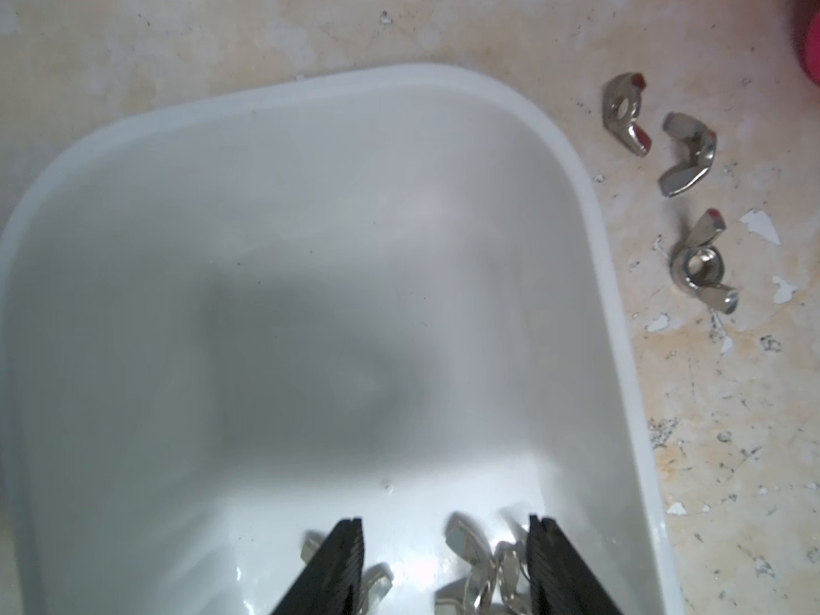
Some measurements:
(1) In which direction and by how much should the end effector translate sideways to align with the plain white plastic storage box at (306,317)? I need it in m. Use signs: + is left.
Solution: 0.064
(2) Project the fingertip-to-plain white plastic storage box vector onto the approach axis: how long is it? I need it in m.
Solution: 0.083
